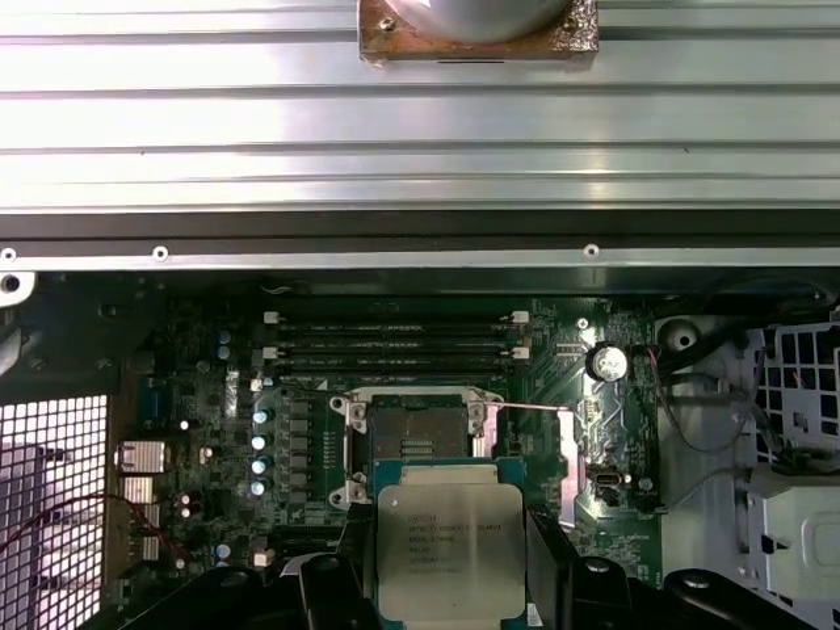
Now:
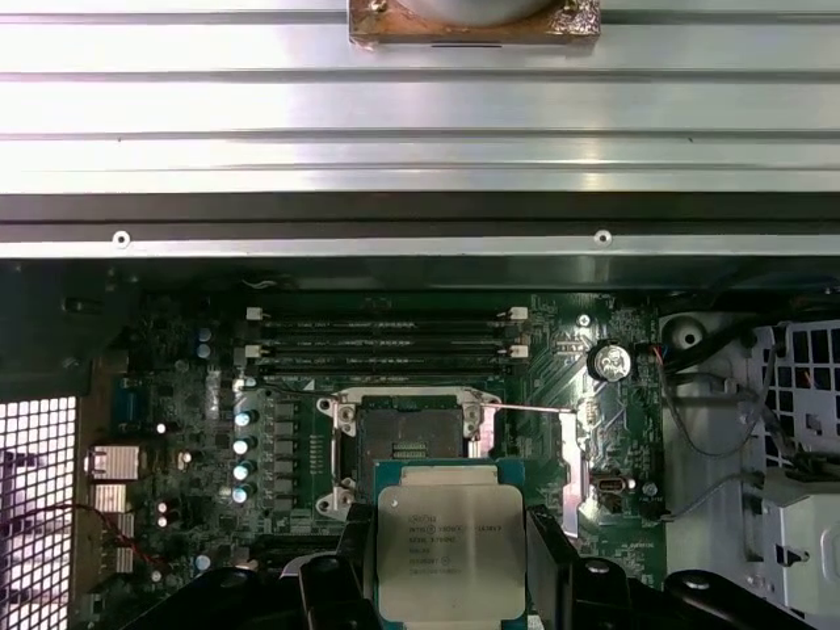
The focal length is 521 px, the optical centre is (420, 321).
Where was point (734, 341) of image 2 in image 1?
[727, 343]
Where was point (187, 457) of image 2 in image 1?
[208, 452]
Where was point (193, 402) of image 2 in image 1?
[214, 400]
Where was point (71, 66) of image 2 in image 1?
[98, 84]
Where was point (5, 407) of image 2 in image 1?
[47, 404]
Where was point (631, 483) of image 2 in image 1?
[628, 478]
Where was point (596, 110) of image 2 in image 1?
[595, 122]
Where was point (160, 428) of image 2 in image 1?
[183, 425]
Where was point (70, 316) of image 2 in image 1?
[105, 321]
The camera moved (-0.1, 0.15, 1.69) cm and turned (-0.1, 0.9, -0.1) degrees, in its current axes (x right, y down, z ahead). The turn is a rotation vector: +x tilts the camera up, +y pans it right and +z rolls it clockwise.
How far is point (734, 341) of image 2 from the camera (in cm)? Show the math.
In image 1: (727, 343)
Lens distortion: small
Corrected for the turn = (727, 343) rotated by (0.1, -0.9, 0.1) degrees = (716, 342)
Shift in x = 716 − 734 = -18 px
Pixels from centre = 716 − 420 = 296 px
Depth = (focal length × move right − pixels from centre × move ahead) / shift = (521 × (-0.1) − 296 × 1.69) / (-18) = (-52.1 − 500.24) / (-18) = -552.34 / (-18) = 30.7 cm
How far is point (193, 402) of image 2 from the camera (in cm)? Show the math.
In image 1: (214, 400)
Lens distortion: small
Corrected for the turn = (214, 400) rotated by (0.1, -0.9, 0.1) degrees = (204, 399)
Shift in x = 204 − 193 = 11 px
Pixels from centre = 204 − 420 = -216 px
Depth = (focal length × move right − pixels from centre × move ahead) / shift = (521 × (-0.1) − (-216) × 1.69) / 11 = (-52.1 − (-365.04)) / 11 = 312.94 / 11 = 28.4 cm
